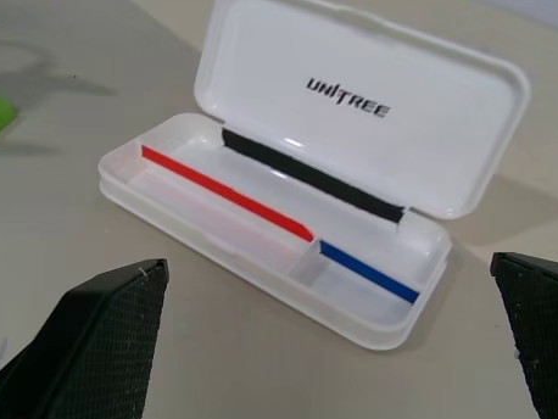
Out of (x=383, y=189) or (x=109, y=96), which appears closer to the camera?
(x=383, y=189)

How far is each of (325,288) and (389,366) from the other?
0.176 ft

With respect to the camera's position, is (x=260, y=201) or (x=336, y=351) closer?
(x=336, y=351)

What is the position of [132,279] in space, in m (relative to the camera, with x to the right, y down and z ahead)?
(-0.026, 0.012, 0.086)

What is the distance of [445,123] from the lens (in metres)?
0.26

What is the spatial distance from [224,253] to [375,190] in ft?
0.33

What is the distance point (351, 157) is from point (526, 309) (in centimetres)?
21.6

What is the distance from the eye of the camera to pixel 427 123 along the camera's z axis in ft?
0.87

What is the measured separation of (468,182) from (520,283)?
7.24 inches

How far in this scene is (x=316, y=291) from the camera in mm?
255

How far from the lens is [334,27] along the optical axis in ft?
0.91

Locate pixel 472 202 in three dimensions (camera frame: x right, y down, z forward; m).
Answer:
(0.107, -0.004, 0.263)

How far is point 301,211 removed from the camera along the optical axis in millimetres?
307

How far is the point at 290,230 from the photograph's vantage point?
285 millimetres

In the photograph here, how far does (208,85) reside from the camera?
32.0 centimetres

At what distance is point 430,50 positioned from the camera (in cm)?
25.5

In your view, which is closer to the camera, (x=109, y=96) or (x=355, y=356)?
(x=355, y=356)

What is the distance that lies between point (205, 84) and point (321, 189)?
0.334ft

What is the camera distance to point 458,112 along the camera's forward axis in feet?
0.84

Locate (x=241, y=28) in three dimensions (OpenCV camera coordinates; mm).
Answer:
(-23, -112, 303)

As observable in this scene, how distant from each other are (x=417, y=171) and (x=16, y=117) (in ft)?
0.92
